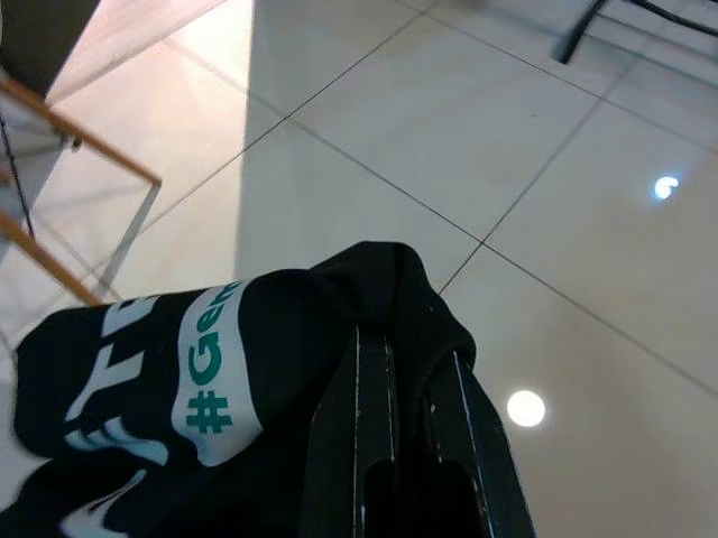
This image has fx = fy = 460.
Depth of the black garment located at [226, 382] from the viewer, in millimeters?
Its depth is about 120mm.
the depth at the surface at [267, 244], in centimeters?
Roughly 91.0cm from the viewpoint.
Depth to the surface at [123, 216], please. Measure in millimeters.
Estimated at 940mm.
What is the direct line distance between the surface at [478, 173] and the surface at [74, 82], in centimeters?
approx 98.9cm
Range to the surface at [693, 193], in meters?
About 0.953m.
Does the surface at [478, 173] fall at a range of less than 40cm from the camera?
nope
